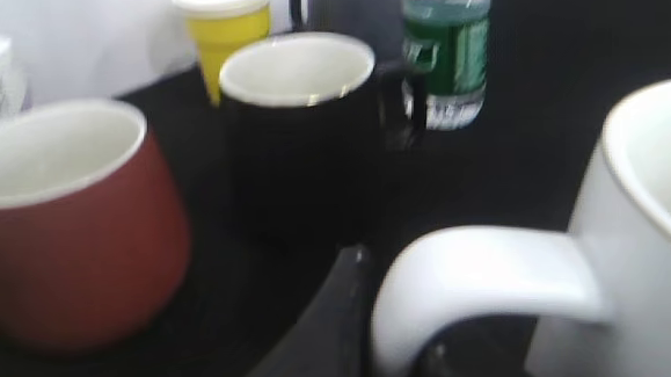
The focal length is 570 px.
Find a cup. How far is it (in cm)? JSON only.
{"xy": [96, 238], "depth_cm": 22.9}
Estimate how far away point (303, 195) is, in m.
0.290
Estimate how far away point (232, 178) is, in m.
0.312
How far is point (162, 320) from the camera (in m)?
0.263
